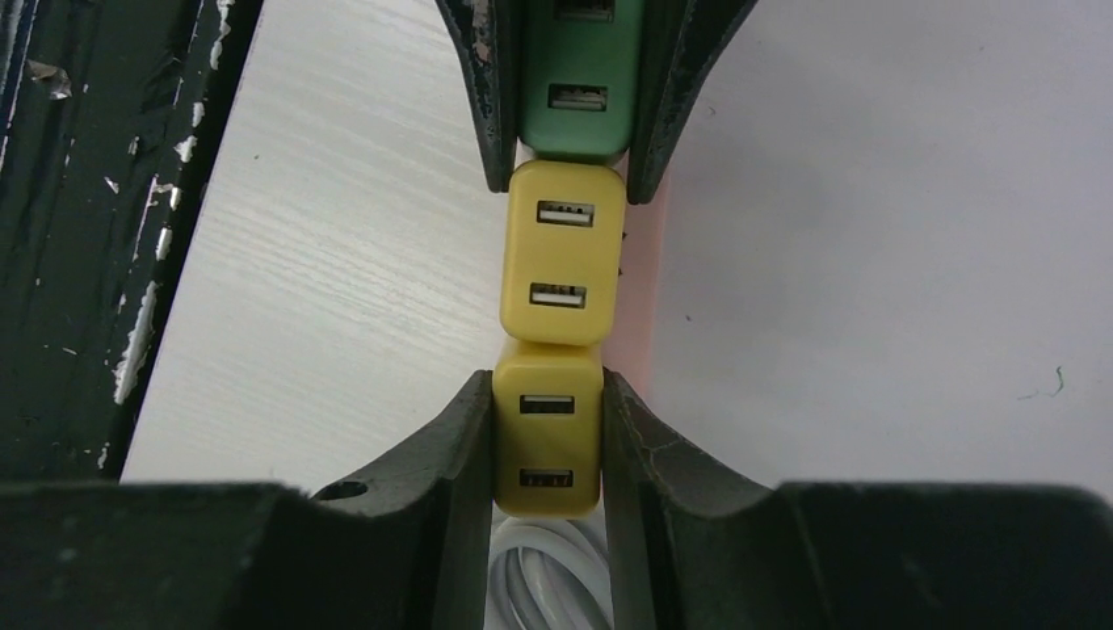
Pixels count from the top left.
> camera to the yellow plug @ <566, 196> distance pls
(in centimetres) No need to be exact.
~12 cm.
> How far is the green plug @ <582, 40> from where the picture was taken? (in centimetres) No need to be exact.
~11 cm.
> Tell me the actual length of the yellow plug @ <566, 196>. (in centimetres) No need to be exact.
~4 cm.
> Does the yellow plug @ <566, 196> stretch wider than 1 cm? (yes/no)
Yes.
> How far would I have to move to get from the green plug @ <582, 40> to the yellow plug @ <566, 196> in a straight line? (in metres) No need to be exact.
~0.03 m.
